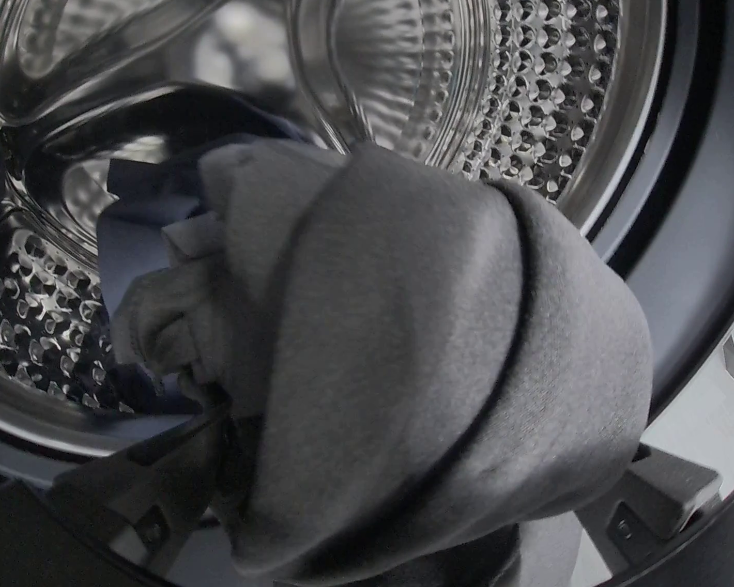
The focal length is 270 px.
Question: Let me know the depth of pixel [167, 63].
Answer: approximately 0.129 m

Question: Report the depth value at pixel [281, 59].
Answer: approximately 0.157 m

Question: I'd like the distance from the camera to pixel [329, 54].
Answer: approximately 0.167 m

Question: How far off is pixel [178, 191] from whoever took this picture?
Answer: approximately 0.132 m

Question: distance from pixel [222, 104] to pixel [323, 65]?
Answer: approximately 0.087 m

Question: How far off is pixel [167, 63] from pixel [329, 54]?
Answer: approximately 0.128 m

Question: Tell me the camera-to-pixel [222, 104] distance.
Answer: approximately 0.159 m

